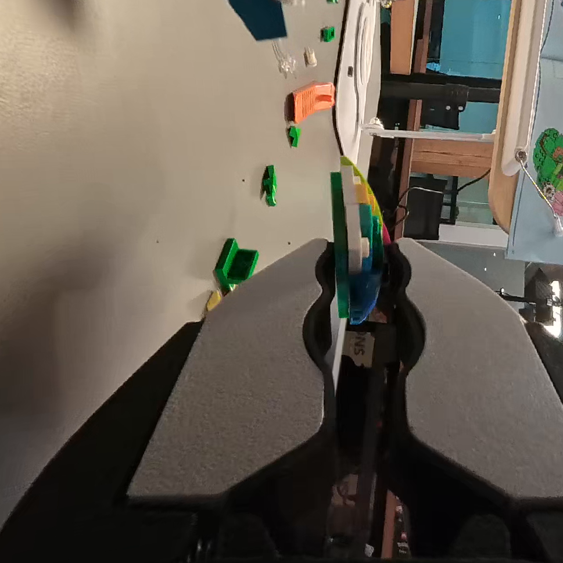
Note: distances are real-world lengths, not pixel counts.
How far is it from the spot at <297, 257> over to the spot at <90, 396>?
About 5.7 cm
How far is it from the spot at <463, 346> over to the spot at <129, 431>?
About 5.9 cm
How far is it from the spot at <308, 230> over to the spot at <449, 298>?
About 23.2 cm
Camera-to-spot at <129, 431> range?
About 7.8 cm
